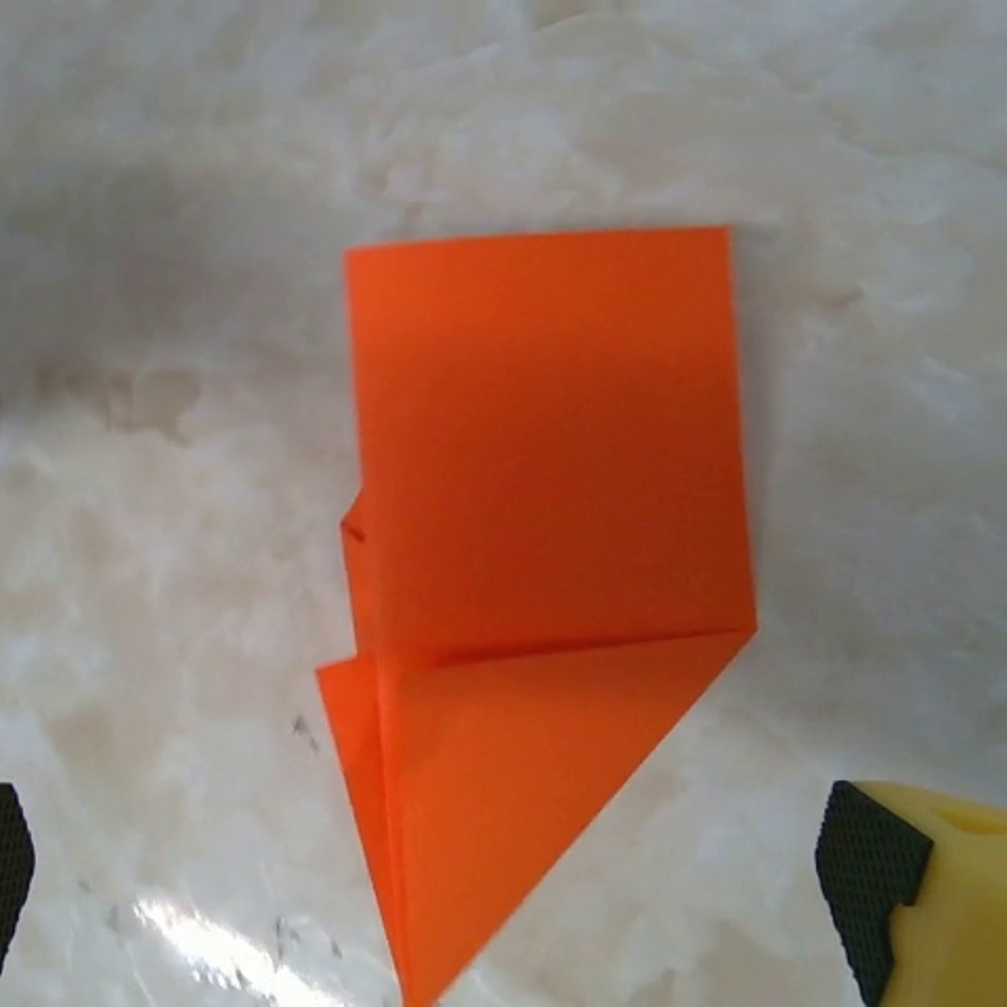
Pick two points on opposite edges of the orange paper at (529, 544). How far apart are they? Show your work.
Physical size ≈ 15.7 cm
Opposite edges: (508, 238), (552, 862)
Apparent size = √((552 − 508)² + (862 − 238)²) = 626 px
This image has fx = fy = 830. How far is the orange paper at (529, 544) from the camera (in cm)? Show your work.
Depth = focal length × physical size / apparent size = 830 × 15.7 / 626 = 20.8 cm
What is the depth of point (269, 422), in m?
0.273
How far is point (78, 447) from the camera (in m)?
0.296
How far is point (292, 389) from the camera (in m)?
0.273
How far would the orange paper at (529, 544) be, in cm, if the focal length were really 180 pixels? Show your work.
Depth = focal length × physical size / apparent size = 180 × 15.7 / 626 = 4.5 cm
